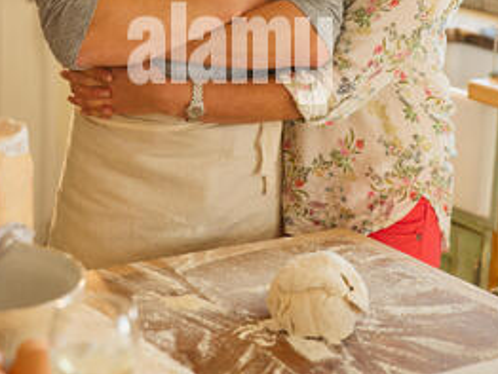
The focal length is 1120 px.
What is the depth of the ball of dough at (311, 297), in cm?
145.9
